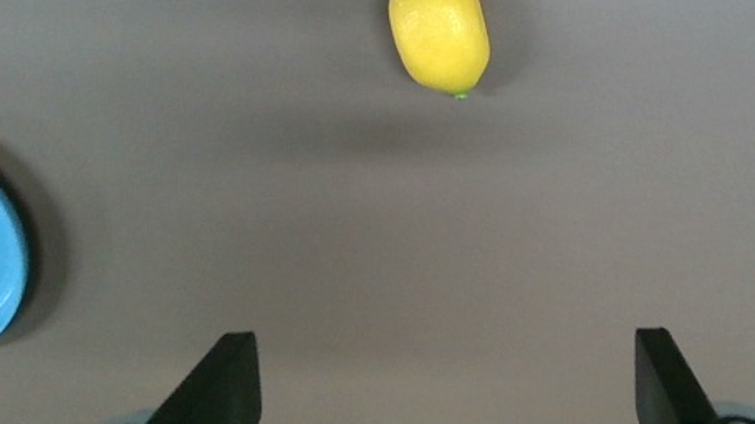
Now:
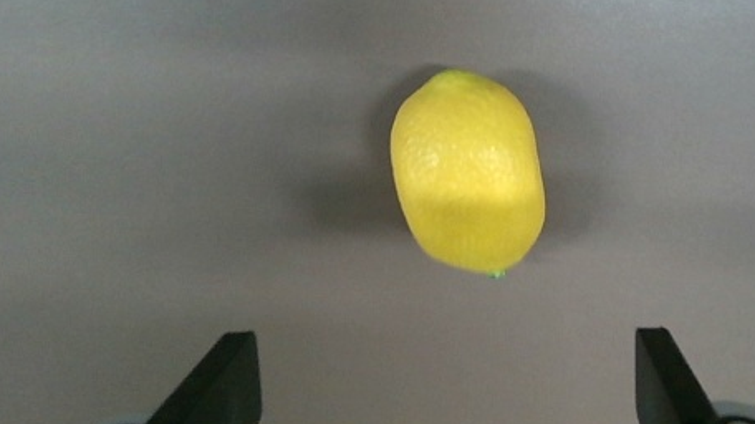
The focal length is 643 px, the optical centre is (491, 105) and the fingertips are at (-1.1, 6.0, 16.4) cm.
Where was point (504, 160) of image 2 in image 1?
[458, 12]
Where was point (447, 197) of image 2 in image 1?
[424, 37]
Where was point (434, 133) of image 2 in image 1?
out of view
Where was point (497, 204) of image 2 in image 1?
[455, 40]
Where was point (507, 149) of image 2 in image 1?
[459, 6]
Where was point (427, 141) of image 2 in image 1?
[411, 3]
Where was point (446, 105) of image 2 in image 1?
out of view
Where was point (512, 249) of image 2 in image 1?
[467, 71]
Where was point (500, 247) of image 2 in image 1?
[459, 69]
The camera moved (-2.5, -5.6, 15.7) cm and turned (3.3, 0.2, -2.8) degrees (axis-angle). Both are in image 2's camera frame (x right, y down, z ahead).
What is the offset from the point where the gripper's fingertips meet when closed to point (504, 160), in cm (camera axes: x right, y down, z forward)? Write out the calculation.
Same point in image 1: (458, 12)
Lens distortion: small
Without the rotation = (458, 12) rotated by (-3.3, -0.2, 2.8) degrees = (460, 48)
Parallax in y = 48 - 160 = -112 px
Pixels from centre = 48 - 105 = -57 px
Depth = (focal length · move down - pixels from centre · move ahead) / parallax = (643 · (-5.6) - (-57) · 15.7) / (-112) = (-3600.8 - (-894.9)) / (-112) = -2705.9 / (-112) = 24.2 cm
Right of the camera = (x - centre x) · depth / focal length = (504 - 491) · 24.2 / 643 = 0.5 cm
Down from the camera = (y - centre y) · depth / focal length = (160 - 105) · 24.2 / 643 = 2.1 cm
Offset = (right, down, depth) - fingertips = (0.5, 2.1, 24.2) - (-1.1, 6.0, 16.4) = (1.6, -3.9, 7.8) cm
Would closing now pinch that exact spot? no
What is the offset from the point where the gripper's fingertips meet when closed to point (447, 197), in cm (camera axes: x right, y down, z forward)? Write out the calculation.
Same point in image 1: (424, 37)
Lens distortion: small
Without the rotation = (424, 37) rotated by (-3.3, -0.2, 2.8) degrees = (425, 71)
Parallax in y = 71 - 197 = -126 px
Pixels from centre = 71 - 105 = -34 px
Depth = (focal length · move down - pixels from centre · move ahead) / parallax = (643 · (-5.6) - (-34) · 15.7) / (-126) = (-3600.8 - (-533.8)) / (-126) = -3067 / (-126) = 24.3 cm
Right of the camera = (x - centre x) · depth / focal length = (447 - 491) · 24.3 / 643 = -1.7 cm
Down from the camera = (y - centre y) · depth / focal length = (197 - 105) · 24.3 / 643 = 3.5 cm
Offset = (right, down, depth) - fingertips = (-1.7, 3.5, 24.3) - (-1.1, 6.0, 16.4) = (-0.6, -2.5, 7.9) cm
Would closing now pinch that exact spot? no
